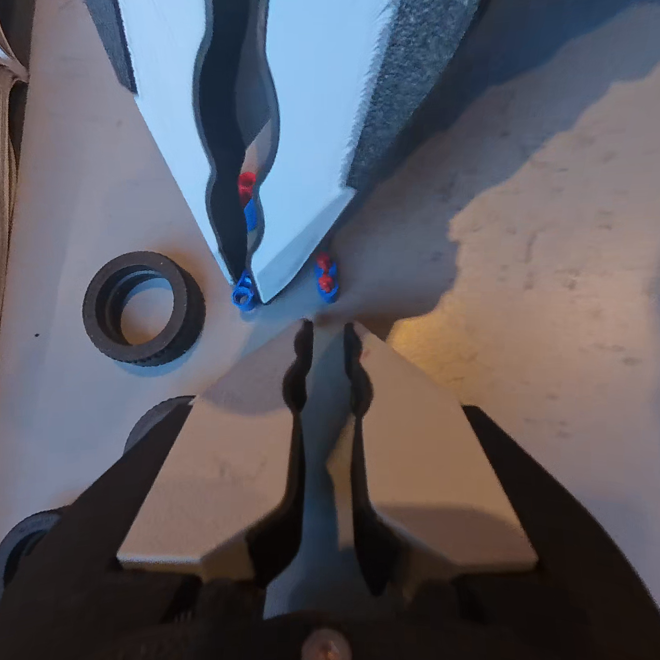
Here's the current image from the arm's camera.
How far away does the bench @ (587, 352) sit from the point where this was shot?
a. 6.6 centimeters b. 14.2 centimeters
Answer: b.
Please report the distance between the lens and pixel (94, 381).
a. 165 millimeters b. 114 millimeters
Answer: a.
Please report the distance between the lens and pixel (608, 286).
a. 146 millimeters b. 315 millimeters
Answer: a.
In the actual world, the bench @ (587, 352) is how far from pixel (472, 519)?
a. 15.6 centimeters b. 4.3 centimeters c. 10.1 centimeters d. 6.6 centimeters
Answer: c.
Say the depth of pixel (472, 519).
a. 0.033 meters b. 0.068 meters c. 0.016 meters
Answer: b.
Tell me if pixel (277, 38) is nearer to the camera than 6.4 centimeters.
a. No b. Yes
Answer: a.
